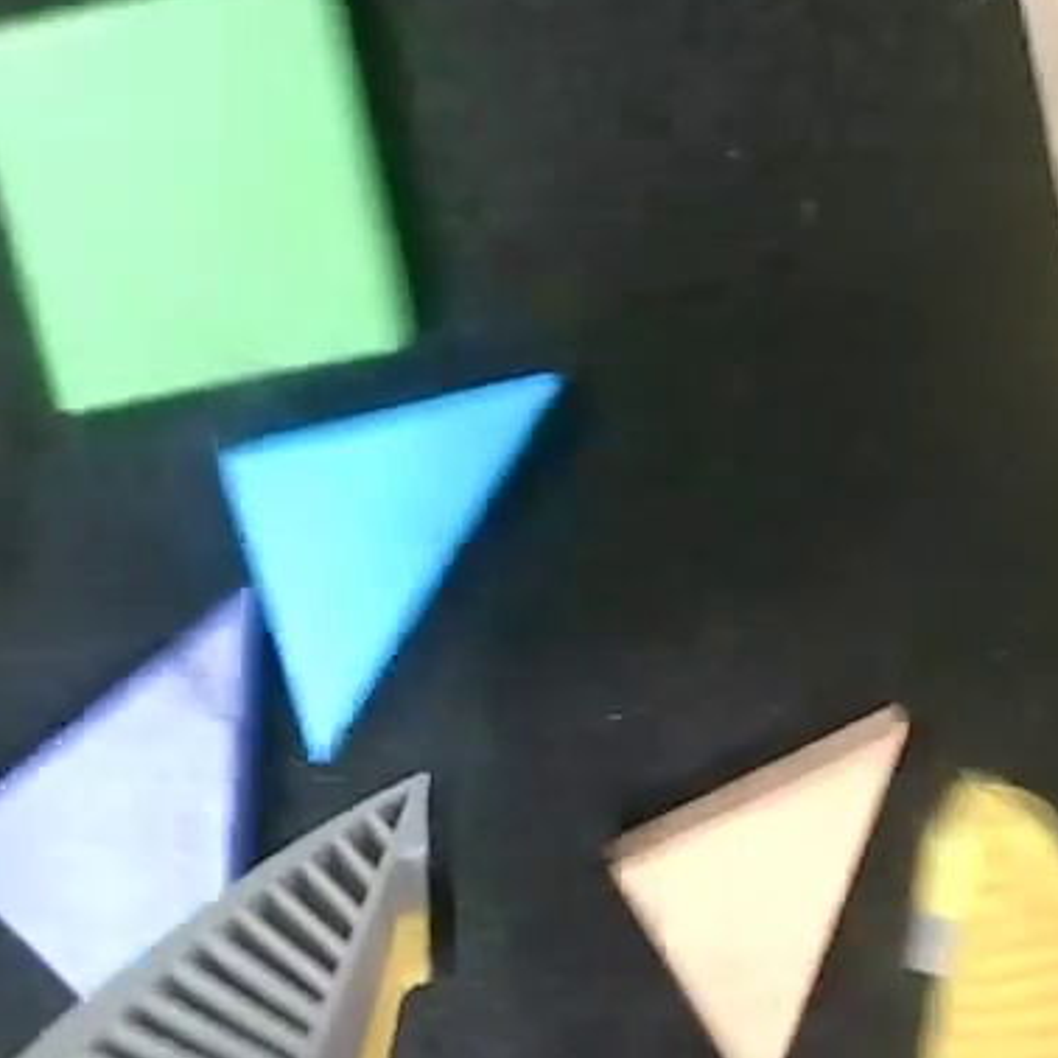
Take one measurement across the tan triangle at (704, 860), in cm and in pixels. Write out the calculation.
Real size ≈ 2.4 cm
Endpoints: (628, 832), (838, 911)
Size in the image = √((838 − 628)² + (911 − 832)²) = 224 px
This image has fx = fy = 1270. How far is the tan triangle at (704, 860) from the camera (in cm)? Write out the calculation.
Distance from the camera = focal length × real size ÷ size in the image = 1270 × 2.4 ÷ 224 = 13.6 cm
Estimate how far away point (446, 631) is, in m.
0.14
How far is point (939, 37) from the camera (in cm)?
11.9
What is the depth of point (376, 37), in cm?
12.1
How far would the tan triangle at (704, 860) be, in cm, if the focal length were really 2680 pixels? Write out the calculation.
Distance from the camera = focal length × real size ÷ size in the image = 2680 × 2.4 ÷ 224 = 28.7 cm
